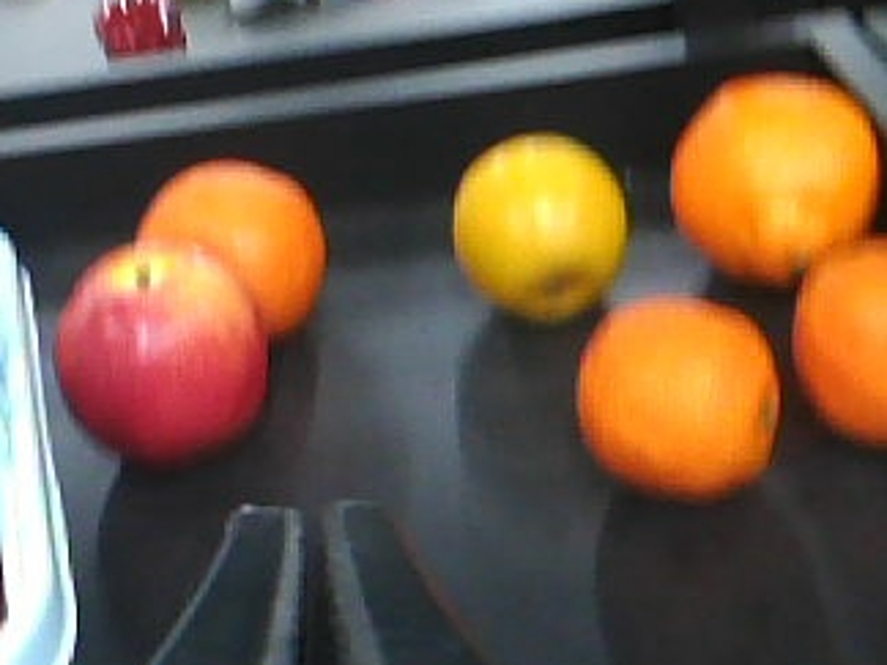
To touch the lemon and then the red apple, should the gripper travel to the left or right?

left

If the lemon were moved halfway toward the red apple, would it then be right of the red apple in the camera's view?

yes

